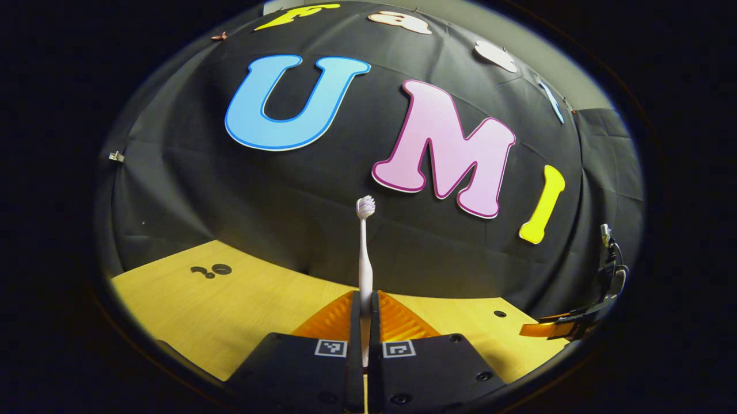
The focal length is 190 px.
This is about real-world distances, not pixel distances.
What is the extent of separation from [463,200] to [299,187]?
36.4 centimetres

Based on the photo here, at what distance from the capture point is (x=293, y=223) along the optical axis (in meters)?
0.389

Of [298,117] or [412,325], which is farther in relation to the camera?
[298,117]

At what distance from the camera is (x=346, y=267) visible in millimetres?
438

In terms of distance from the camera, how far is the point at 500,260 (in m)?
0.443

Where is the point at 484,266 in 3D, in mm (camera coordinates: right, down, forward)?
(347, 185, 446)

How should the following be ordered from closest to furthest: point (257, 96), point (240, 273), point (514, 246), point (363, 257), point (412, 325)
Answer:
point (412, 325) → point (363, 257) → point (257, 96) → point (240, 273) → point (514, 246)

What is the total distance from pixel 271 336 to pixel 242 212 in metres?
0.409

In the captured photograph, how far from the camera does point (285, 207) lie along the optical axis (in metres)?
0.373

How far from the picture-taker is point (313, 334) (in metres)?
0.074

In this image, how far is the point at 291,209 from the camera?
375 mm

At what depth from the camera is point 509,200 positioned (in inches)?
15.46

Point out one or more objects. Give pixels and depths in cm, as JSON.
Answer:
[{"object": "toothbrush", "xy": [364, 253], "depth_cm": 15.1}, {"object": "yellow wooden worktop", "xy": [242, 299], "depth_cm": 25.6}]

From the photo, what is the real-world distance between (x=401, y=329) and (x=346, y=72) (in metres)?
0.474

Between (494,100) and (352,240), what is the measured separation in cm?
57.7

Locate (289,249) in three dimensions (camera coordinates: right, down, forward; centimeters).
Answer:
(-19.2, 10.8, 41.9)

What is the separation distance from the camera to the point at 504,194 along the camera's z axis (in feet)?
1.268

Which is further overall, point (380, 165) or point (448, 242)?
point (448, 242)
